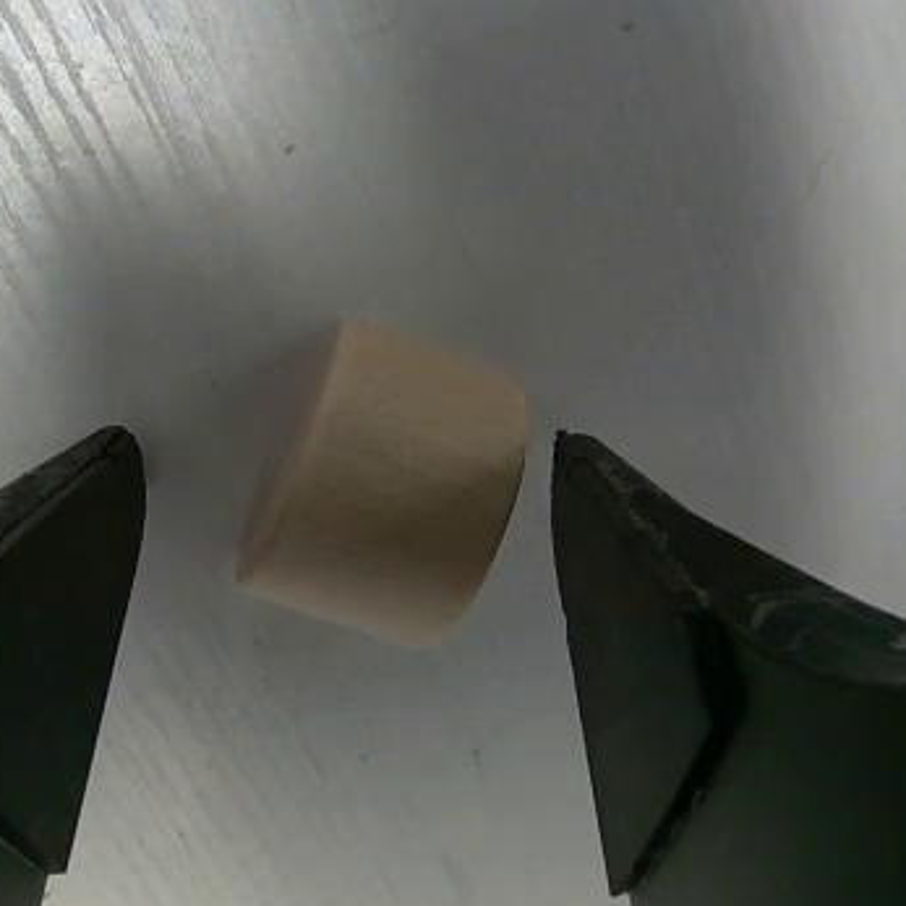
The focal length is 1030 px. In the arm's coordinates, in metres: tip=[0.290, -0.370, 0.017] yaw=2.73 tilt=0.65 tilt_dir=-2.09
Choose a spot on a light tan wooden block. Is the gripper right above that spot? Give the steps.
Light tan wooden block: at (382, 479)
Going straight down, the gripper lands at: (343, 456)
Gap right in the picture ≈ 0.005 m
Gap up in the picture ≈ 0.002 m
Picture right, in the arm's axes = (cos(yaw), sin(yaw)) = (cos(2.73), sin(2.73)) = (-0.916, 0.400)
Picture up, in the arm's axes = (-sin(yaw), cos(yaw)) = (-0.400, -0.916)
Move = gap right · picture right + gap up · picture up = 0.005 · (-0.916, 0.400) + 0.002 · (-0.400, -0.916) = (-0.005, 0.000) m
Target = tip + move = (0.290, -0.370) + (-0.005, 0.000) = (0.285, -0.370) m
Distance to move = √((-0.005)² + 0.000²) = 0.005 m
Lined up (within 0.02 m)? 0.005 < 0.02, so yes
